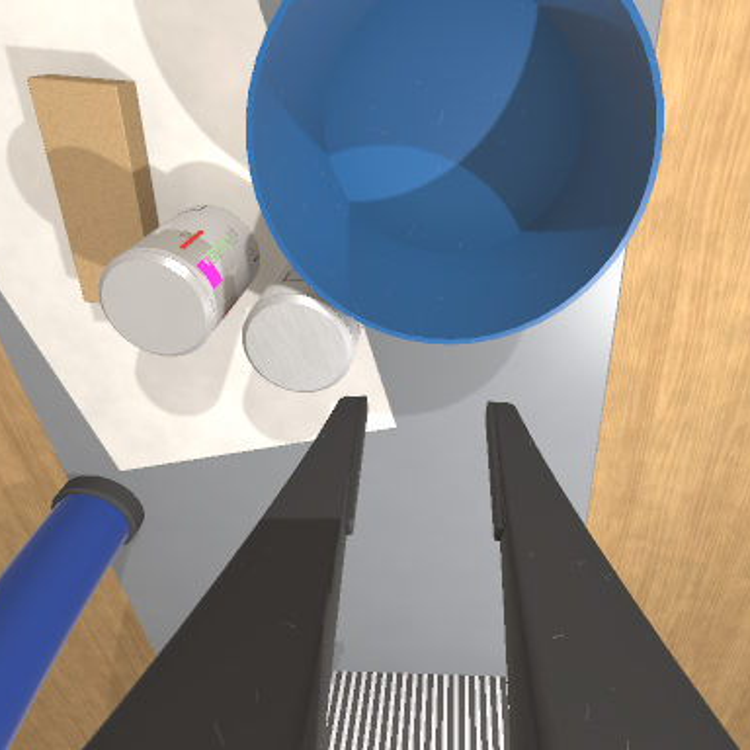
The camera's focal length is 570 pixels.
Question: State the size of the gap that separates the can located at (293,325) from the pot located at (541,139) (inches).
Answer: 0.3 inches

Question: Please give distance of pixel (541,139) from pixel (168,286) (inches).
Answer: 10.4 inches

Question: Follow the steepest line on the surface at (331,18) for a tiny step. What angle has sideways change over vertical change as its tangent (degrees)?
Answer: 10 deg

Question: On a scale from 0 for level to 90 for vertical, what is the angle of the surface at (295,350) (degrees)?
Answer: 0 deg

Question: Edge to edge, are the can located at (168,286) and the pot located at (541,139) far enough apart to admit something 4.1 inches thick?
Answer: no

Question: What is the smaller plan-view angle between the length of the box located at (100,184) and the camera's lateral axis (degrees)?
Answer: 88 deg

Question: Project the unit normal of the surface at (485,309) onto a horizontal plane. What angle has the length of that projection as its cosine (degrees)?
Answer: 6 deg

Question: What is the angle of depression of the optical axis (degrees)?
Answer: 57 deg

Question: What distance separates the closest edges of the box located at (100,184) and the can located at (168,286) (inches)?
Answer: 0.2 inches

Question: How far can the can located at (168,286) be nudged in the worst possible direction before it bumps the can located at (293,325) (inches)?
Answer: 0.7 inches

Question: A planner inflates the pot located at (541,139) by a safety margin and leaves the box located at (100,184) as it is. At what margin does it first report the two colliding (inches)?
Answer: 4.8 inches

